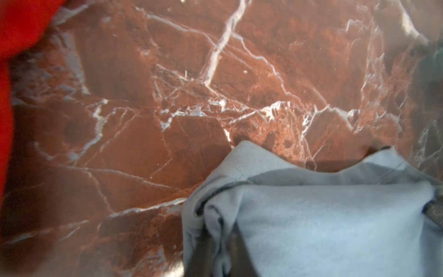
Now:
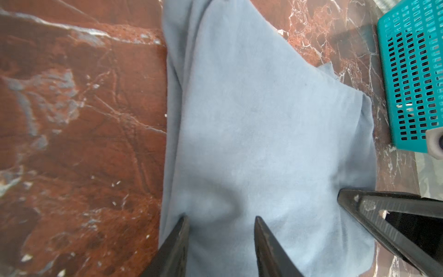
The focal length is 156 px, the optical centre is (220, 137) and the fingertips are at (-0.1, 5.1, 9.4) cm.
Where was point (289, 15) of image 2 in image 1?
[362, 86]
